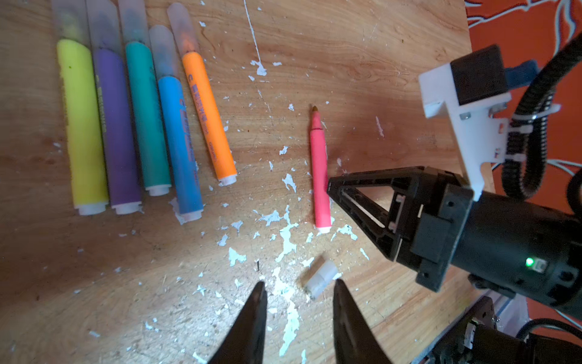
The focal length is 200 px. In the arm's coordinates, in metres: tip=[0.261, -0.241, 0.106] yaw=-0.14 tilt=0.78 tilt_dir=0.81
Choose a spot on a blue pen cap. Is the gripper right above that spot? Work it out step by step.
Blue pen cap: at (166, 61)
Where the gripper would land: (238, 254)
Offset right in the image ≈ -0.063 m
Offset up in the image ≈ 0.136 m
Image right, in the arm's axes = (cos(yaw), sin(yaw)) = (cos(-0.14), sin(-0.14)) = (0.990, -0.140)
Image up, in the arm's axes = (-sin(yaw), cos(yaw)) = (0.140, 0.990)
Move = offset right × image right + offset up × image up = -0.063 × (0.990, -0.140) + 0.136 × (0.140, 0.990) = (-0.043, 0.143) m
Goal = tip + move = (0.261, -0.241) + (-0.043, 0.143) = (0.218, -0.098) m
Distance to move = √((-0.043)² + 0.143²) = 0.149 m
Lined up (within 0.02 m)? 0.149 ≥ 0.02, so no
